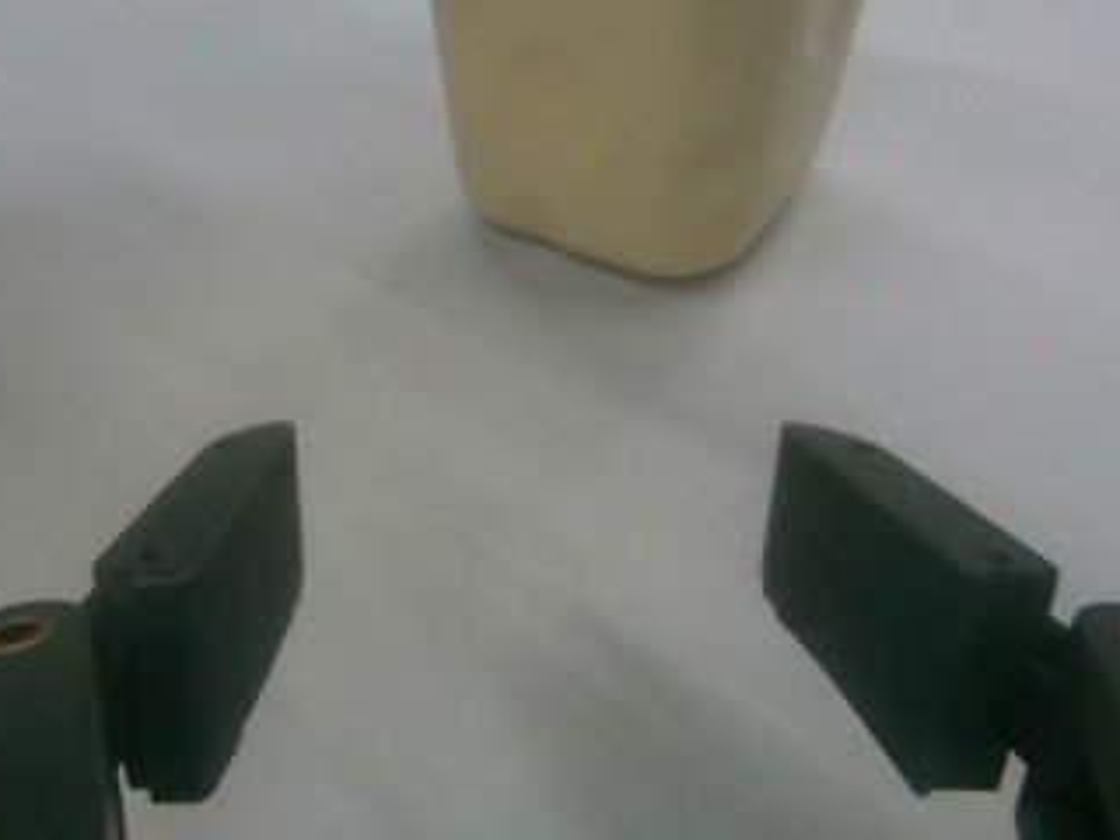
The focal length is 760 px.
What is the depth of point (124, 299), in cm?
21.6
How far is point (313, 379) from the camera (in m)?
0.187
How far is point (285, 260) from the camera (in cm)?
22.0
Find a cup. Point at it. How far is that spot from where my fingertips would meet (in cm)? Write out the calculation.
Where the fingertips would meet: pixel (528, 464), depth ~ 11.2 cm
Cup: pixel (645, 120), depth ~ 15.7 cm
Ahead = object depth - fingertip depth = 15.7 - 11.2 = 4.5 cm
Right of the fingertips ~ 2.8 cm
Down from the fingertips ~ -6.8 cm
Distance = sqrt(ahead**2 + right**2 + down**2) = sqrt(4.5**2 + 2.8**2 + (-6.8)**2) = 8.6 cm
